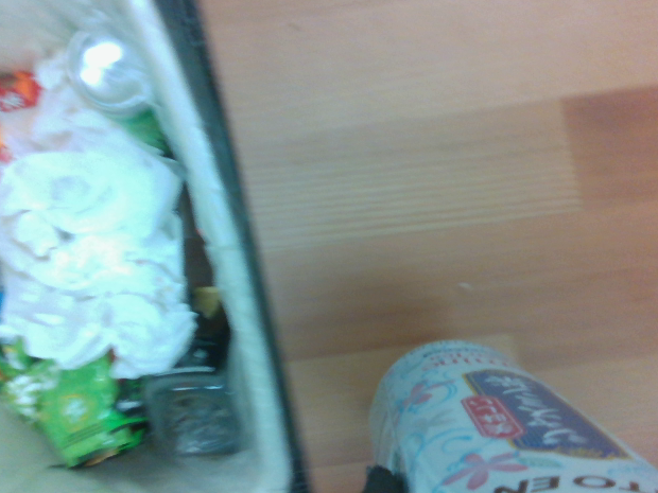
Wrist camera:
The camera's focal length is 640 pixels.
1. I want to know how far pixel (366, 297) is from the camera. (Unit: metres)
0.261 metres.
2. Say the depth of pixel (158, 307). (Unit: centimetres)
41.8 centimetres.
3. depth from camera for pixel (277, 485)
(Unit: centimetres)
33.5 centimetres.
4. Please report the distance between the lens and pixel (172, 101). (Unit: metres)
0.335 metres.
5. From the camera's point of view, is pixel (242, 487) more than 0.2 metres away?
Yes.
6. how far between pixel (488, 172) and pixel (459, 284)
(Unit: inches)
1.9 inches.
